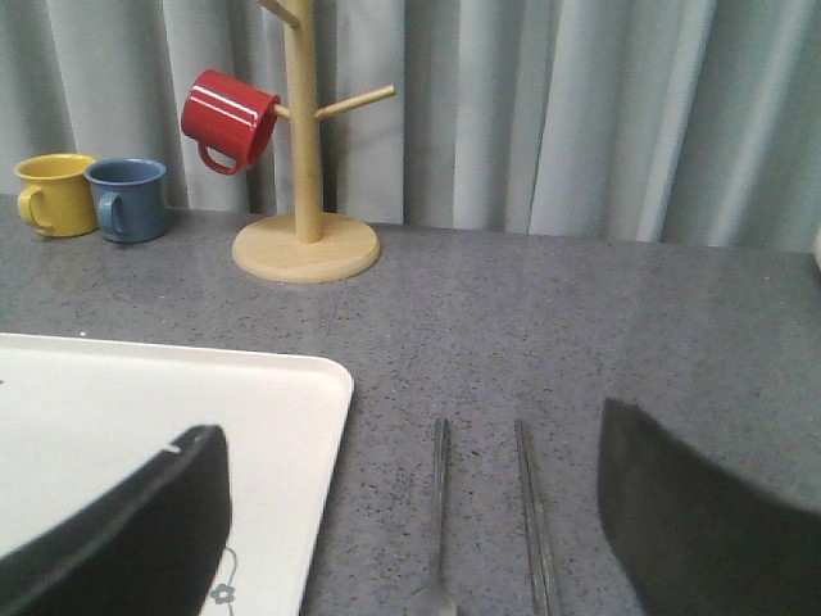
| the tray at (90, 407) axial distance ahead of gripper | 27.6 centimetres |
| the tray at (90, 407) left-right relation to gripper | left |
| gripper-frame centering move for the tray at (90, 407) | 21.8 centimetres to the left / 15.2 centimetres down |
